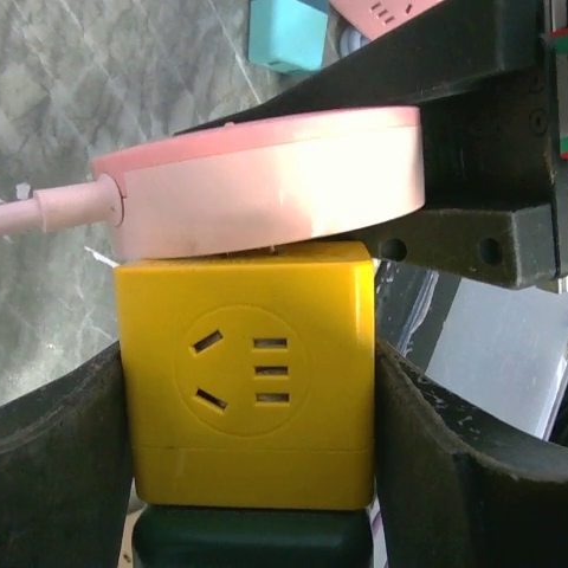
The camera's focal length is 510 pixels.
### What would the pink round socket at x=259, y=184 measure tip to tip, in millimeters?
about 79 millimeters

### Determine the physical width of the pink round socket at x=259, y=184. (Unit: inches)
about 1.1 inches

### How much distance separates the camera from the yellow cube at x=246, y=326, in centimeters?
about 11.6 centimeters

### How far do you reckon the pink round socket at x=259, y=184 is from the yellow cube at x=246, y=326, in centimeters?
about 3.3 centimeters

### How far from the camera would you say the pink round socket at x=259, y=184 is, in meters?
about 0.119 meters

